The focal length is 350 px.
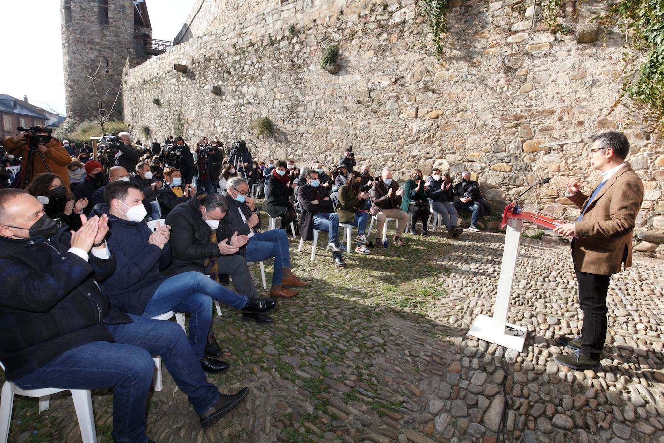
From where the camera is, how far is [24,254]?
159 cm

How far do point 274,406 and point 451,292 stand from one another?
2507mm

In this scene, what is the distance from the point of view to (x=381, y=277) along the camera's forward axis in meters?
4.38

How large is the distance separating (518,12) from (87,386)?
8.13 metres

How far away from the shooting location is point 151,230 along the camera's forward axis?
2.78 metres

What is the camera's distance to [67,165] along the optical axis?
194 inches

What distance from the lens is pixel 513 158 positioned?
6.82 m

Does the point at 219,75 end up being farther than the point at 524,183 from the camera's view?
Yes

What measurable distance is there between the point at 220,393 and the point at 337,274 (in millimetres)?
2503

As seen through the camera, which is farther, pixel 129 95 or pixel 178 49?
pixel 129 95

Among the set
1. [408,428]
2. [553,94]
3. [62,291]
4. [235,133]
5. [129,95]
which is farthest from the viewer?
[129,95]

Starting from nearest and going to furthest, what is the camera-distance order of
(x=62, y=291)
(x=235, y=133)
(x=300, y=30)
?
(x=62, y=291) < (x=300, y=30) < (x=235, y=133)

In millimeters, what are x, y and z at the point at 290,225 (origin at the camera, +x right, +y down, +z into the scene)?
(-727, 68, 6156)

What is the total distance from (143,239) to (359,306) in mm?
2045

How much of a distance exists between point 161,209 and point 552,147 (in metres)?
6.66

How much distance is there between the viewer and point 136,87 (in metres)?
16.2

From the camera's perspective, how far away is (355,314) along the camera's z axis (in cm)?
331

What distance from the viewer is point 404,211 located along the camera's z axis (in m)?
6.37

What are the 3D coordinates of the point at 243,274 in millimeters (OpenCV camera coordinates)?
(-803, 477, 3170)

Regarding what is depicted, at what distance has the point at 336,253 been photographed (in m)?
4.83

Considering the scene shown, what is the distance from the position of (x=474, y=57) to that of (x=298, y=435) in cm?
740

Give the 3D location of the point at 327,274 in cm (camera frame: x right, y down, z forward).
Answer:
(-6, 67, 443)

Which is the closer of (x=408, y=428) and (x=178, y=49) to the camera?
(x=408, y=428)
